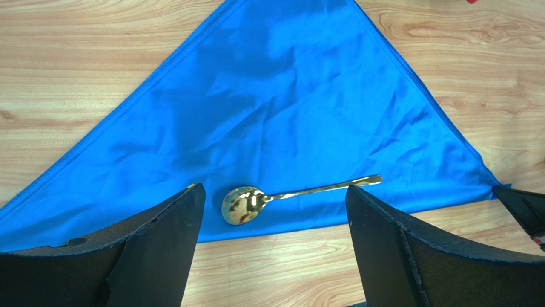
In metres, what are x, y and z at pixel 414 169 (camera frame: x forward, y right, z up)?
(0.377, 0.190, -0.019)

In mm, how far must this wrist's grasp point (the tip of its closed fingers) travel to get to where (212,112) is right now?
176

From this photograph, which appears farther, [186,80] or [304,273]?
[304,273]

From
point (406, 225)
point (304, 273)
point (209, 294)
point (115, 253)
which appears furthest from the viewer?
point (304, 273)

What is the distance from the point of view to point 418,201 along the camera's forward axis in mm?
382

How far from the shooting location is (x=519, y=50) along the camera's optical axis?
1.374ft

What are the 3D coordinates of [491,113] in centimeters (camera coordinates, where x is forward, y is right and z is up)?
(41.2, 32.4, 6.4)

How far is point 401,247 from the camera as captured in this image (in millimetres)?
84

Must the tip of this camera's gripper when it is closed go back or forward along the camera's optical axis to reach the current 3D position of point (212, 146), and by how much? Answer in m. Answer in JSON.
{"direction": "forward", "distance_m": 0.150}

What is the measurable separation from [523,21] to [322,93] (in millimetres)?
356

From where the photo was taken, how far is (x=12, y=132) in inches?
9.80

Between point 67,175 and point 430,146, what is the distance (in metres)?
0.432

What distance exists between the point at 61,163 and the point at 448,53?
1.591ft

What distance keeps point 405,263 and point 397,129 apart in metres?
0.316

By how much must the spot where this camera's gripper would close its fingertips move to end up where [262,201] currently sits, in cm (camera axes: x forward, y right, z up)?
(15.7, -1.5, -3.1)

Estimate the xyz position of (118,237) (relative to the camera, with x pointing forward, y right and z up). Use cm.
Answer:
(7.6, -4.4, -2.3)

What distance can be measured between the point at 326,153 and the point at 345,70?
10.5cm

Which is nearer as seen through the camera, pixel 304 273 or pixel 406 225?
pixel 406 225

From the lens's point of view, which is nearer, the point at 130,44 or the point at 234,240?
the point at 130,44

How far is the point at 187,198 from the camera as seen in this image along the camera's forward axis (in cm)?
12.1

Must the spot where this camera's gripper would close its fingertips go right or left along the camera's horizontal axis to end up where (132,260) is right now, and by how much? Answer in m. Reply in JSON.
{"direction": "left", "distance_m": 0.039}

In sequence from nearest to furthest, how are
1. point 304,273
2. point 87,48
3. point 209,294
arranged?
point 87,48
point 209,294
point 304,273

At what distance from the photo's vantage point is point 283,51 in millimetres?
314

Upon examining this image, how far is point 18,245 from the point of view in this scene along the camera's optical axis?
0.824 ft

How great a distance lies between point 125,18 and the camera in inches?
10.55

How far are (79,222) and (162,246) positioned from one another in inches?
9.11

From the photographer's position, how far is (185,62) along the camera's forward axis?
286 mm
